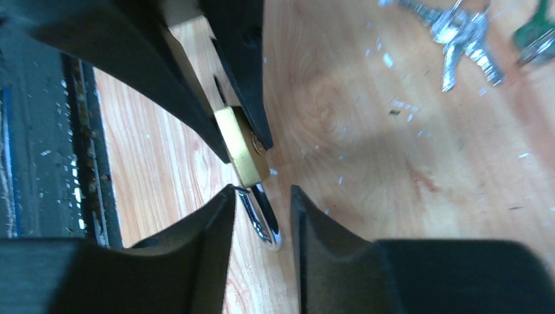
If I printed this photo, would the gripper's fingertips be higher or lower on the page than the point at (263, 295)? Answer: Higher
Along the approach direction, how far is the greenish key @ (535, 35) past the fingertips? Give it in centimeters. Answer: 6.6 centimeters
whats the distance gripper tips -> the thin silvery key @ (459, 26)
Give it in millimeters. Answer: 148 millimeters
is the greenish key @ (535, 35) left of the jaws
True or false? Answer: False
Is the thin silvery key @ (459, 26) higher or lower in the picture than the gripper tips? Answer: Higher
